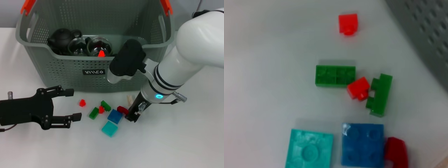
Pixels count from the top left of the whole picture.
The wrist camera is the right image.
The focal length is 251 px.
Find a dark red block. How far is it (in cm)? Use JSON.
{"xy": [395, 153], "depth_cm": 18.2}
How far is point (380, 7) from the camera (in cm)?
22.9
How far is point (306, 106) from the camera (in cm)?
20.4
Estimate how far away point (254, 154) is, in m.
0.193
